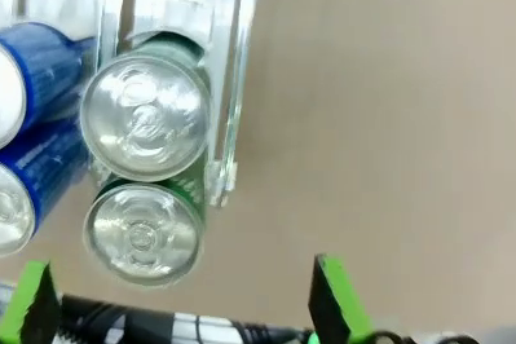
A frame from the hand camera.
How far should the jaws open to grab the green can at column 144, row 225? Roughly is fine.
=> Looks like 2 in.
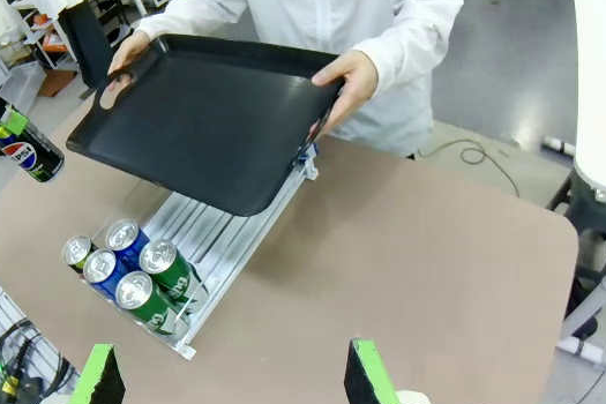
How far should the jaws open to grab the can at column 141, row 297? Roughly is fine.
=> Looks like 2 in.
